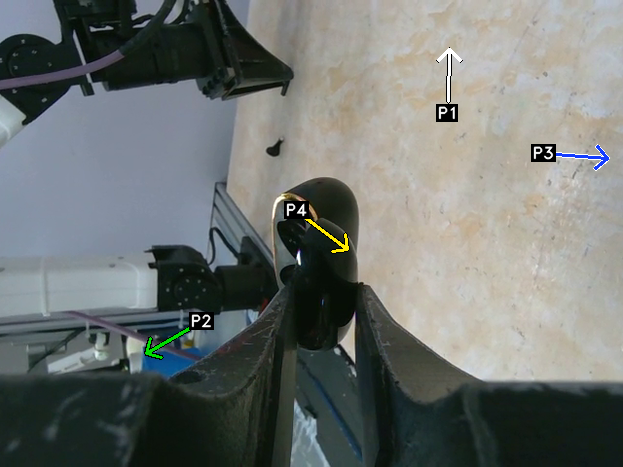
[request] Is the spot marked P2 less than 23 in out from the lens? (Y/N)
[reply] N
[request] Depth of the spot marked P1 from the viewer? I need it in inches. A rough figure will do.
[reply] approx. 11 in
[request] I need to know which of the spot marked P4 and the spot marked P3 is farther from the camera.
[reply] the spot marked P3
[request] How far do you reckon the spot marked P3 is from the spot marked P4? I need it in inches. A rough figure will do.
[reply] approx. 6 in
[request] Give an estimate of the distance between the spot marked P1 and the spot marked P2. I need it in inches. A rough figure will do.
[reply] approx. 32 in
